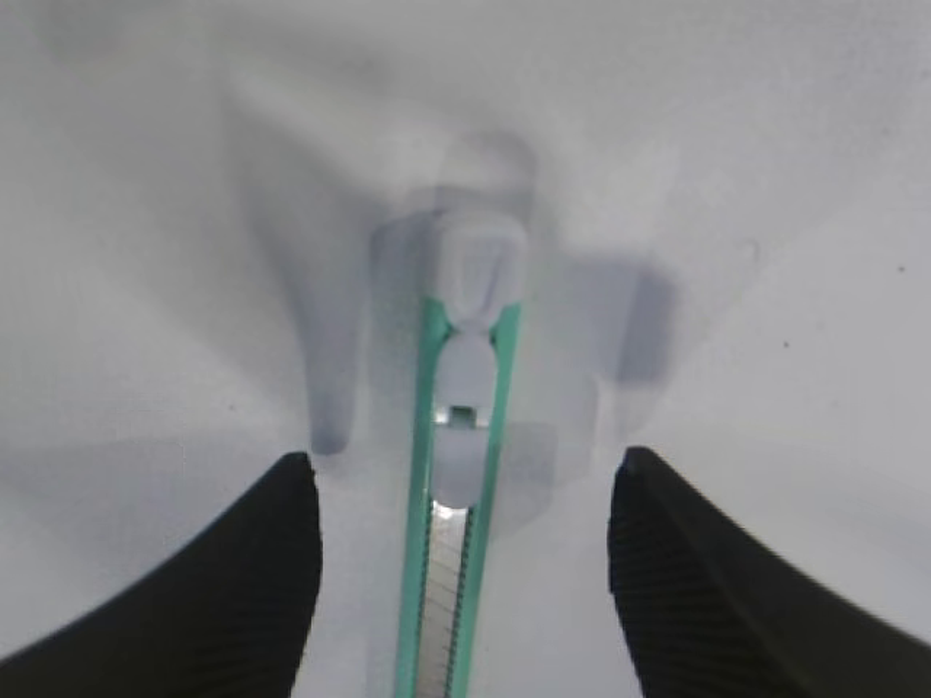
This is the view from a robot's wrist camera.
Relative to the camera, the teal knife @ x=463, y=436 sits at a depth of 11.6 centimetres.
